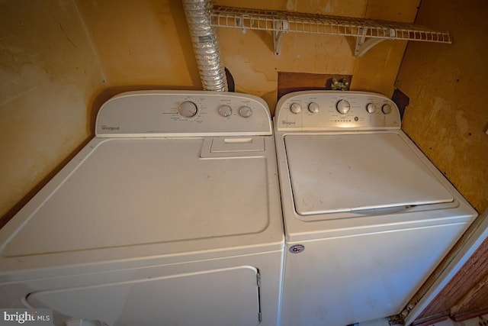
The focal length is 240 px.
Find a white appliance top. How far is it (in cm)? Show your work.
Pixel: (351, 164)
Opposite edges: (275, 132), (472, 213)
Apparent size = sqrt((472 - 275)^2 + (213 - 132)^2) = 213 px
True size ≈ 77.4 cm
Distance = focal length * true size / apparent size = 240 * 77.4 / 213 = 87.2 cm
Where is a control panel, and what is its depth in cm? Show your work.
Pixel: (184, 114)
Opposite edges: (97, 117), (269, 114)
Apparent size = sqrt((269 - 97)^2 + (117 - 114)^2) = 172 px
True size ≈ 71.8 cm
Distance = focal length * true size / apparent size = 240 * 71.8 / 172 = 100.2 cm
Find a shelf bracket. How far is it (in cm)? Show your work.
Pixel: (368, 42)
Opposite edges: (354, 50), (394, 30)
Apparent size = sqrt((394 - 354)^2 + (50 - 30)^2) = 45 px
True size ≈ 19.1 cm
Distance = focal length * true size / apparent size = 240 * 19.1 / 45 = 101.9 cm
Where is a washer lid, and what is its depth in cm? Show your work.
Pixel: (357, 174)
Opposite edges: (289, 168), (451, 194)
Apparent size = sqrt((451 - 289)^2 + (194 - 168)^2) = 164 px
True size ≈ 57.0 cm
Distance = focal length * true size / apparent size = 240 * 57.0 / 164 = 83.4 cm
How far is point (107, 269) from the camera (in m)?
0.60
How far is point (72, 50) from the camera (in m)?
0.91
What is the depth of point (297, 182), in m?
0.80
